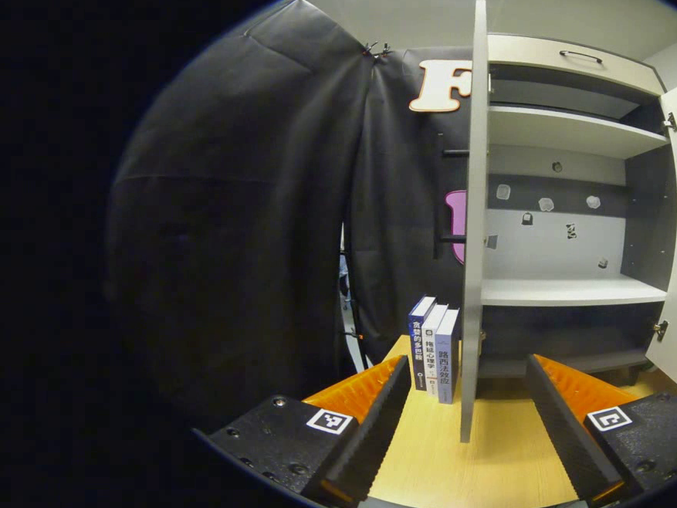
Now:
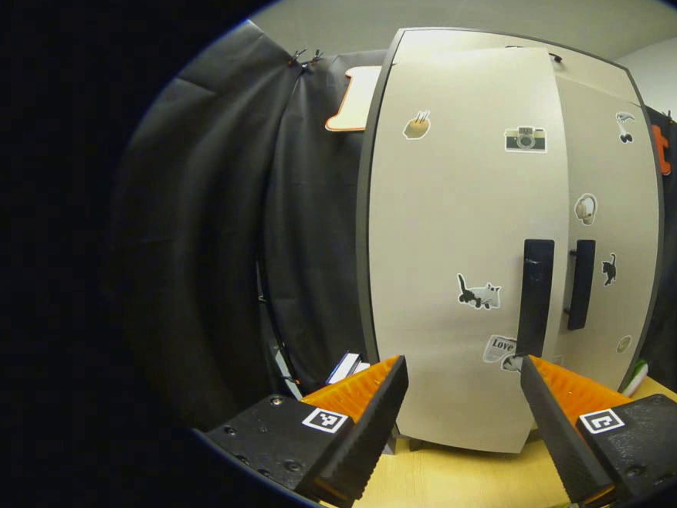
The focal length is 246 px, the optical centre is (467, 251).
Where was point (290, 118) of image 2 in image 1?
[373, 100]
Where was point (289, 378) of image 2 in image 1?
[351, 333]
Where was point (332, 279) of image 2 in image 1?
[412, 235]
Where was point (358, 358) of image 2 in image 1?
[434, 301]
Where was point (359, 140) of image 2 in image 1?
[444, 119]
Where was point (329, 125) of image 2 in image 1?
[412, 106]
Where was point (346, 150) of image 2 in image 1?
[428, 128]
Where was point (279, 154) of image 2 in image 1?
[365, 129]
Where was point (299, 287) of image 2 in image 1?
[380, 242]
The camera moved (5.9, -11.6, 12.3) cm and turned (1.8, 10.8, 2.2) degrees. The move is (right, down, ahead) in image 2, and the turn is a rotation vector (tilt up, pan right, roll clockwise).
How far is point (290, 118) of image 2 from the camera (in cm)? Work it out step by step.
Same point in image 1: (373, 100)
Lens distortion: too large to triangulate
Estimated depth ≈ 51.2 cm
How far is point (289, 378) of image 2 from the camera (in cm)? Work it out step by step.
Same point in image 1: (351, 333)
Lens distortion: too large to triangulate
Estimated depth ≈ 57.2 cm
